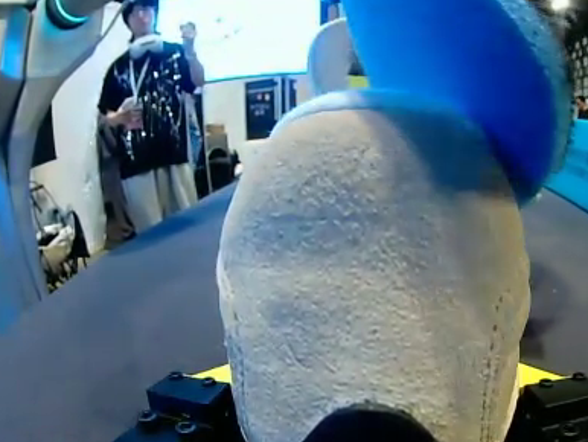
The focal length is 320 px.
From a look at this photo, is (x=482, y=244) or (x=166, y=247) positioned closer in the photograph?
(x=482, y=244)

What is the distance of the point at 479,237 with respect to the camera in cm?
5.5

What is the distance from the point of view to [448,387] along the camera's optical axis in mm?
52

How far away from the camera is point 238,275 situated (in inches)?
2.70

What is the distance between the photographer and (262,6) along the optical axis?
164.5 cm

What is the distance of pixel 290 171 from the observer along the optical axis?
65 mm

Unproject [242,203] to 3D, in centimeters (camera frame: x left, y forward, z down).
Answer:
(1.1, 7.1, -0.4)

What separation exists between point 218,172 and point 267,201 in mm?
3781

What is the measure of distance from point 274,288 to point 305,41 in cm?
199.7

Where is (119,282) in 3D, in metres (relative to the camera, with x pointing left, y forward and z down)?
(0.176, 0.279, 0.055)

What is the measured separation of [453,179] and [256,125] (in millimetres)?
4878

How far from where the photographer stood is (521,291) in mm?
57

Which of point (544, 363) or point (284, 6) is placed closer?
point (544, 363)

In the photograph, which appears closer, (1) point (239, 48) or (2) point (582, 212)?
(2) point (582, 212)

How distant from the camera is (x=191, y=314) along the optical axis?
0.217 m

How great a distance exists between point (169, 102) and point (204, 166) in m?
1.952

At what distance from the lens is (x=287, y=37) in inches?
67.76

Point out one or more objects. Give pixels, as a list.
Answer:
- collar (457, 37)
